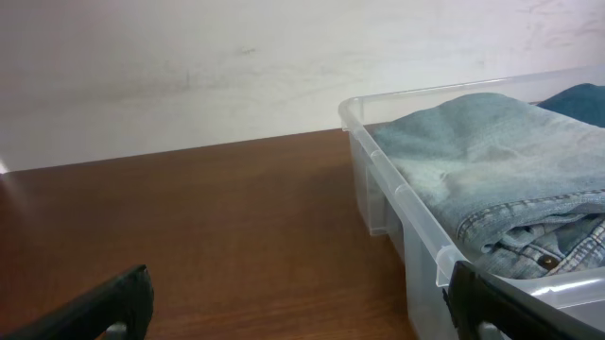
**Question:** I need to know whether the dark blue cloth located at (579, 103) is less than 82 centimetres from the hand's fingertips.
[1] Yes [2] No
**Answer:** [1]

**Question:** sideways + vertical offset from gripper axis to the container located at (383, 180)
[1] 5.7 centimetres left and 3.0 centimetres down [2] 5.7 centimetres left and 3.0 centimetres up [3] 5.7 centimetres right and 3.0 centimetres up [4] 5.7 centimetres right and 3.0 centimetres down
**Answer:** [4]

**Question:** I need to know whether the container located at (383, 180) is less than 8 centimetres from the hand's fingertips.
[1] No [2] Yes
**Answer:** [1]

